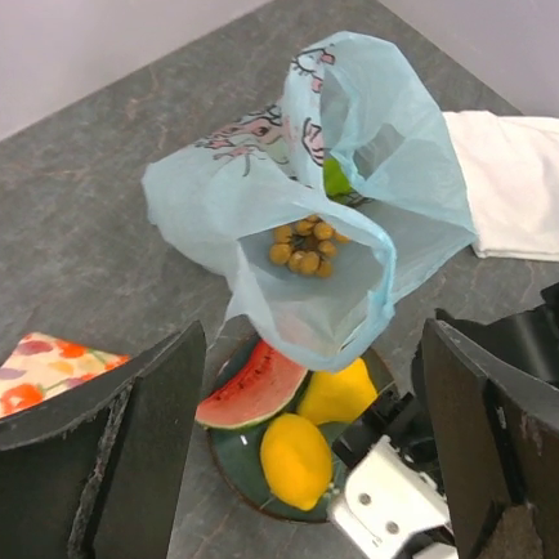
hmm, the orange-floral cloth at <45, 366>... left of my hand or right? Left
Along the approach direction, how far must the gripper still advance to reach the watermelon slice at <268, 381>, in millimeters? 160 mm
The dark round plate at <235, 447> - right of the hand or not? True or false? False
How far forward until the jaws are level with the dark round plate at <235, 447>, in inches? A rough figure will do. 4 in
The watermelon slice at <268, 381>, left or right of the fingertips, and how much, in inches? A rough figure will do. 2 in left
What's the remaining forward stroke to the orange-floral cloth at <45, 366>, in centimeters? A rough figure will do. 16 cm
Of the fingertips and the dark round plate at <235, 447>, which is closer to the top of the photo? The fingertips
